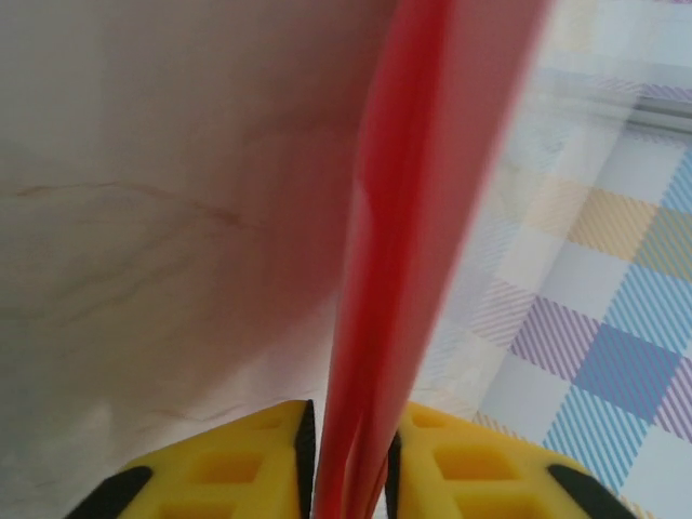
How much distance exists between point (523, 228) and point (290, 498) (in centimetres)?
28.8

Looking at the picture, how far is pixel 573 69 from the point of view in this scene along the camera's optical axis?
24.8 cm

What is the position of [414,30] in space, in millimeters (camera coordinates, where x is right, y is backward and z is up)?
(17, -98, 54)

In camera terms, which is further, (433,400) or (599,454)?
(599,454)

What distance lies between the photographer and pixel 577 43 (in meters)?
0.235

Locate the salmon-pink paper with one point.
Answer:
(416, 195)

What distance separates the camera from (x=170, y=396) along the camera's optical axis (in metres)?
0.092

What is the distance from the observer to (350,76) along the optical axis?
9.7cm

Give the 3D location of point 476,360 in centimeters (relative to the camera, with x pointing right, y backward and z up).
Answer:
(11.6, -36.4, -8.5)

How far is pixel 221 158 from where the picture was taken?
7.9 cm

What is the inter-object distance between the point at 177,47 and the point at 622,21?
354 mm

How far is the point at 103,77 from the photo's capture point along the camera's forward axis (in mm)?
58

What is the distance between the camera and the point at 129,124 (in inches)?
2.49

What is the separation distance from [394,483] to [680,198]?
667mm

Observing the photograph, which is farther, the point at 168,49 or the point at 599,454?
the point at 599,454

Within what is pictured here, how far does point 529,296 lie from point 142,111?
1.541ft

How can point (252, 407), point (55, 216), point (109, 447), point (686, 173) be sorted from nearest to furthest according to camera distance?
point (55, 216) → point (109, 447) → point (252, 407) → point (686, 173)

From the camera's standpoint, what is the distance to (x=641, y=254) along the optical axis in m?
0.556
